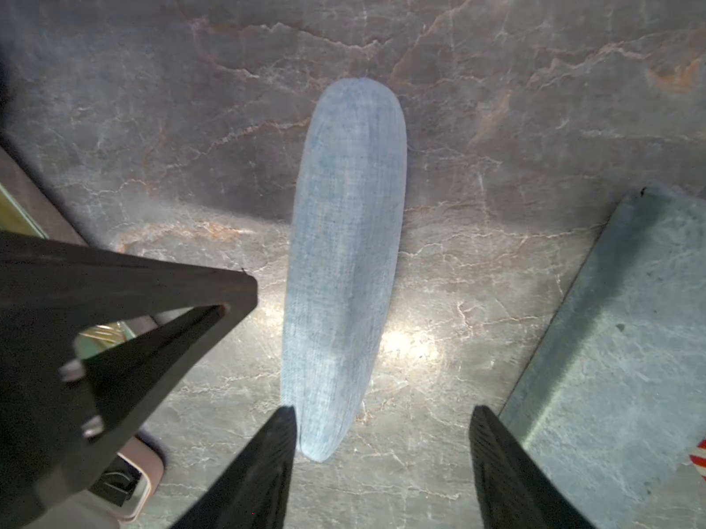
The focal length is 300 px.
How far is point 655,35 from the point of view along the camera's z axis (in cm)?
11.3

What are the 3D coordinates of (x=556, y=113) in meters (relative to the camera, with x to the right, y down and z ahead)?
(0.096, -0.067, 0.130)

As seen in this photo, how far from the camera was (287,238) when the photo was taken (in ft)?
0.59

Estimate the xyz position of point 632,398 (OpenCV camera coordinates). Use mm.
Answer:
(125, 56, 123)

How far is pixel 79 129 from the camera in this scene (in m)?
0.20

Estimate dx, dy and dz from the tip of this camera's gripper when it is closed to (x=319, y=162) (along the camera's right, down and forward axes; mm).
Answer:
(-21, -81, 6)

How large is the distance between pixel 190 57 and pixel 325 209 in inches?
5.26

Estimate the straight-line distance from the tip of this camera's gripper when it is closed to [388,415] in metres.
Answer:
0.11

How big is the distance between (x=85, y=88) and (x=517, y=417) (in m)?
0.30

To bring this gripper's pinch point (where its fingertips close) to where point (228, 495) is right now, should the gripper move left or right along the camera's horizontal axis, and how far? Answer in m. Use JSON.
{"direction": "left", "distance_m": 0.036}

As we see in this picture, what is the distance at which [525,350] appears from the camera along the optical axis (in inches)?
6.44

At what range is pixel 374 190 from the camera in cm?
10.5

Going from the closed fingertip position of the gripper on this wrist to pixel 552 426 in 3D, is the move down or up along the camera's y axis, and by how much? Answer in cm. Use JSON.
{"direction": "down", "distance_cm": 2.4}

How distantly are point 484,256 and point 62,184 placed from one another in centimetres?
26.9

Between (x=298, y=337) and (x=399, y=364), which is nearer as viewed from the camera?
(x=298, y=337)

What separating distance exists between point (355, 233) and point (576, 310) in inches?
4.60

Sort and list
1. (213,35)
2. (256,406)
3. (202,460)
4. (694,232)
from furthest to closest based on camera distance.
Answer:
(202,460) > (256,406) > (213,35) > (694,232)

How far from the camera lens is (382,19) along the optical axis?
138 millimetres

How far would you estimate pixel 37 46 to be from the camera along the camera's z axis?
0.19 metres

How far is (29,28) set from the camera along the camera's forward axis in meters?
0.19

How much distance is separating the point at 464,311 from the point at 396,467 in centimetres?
11.9

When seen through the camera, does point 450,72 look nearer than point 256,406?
Yes

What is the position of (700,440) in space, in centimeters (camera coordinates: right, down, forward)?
(15.5, 7.4, 12.0)

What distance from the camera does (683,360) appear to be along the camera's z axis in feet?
0.37

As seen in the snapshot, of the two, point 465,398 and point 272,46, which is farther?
point 465,398

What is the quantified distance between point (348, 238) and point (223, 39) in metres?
0.13

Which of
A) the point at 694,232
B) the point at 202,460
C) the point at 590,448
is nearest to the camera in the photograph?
the point at 694,232
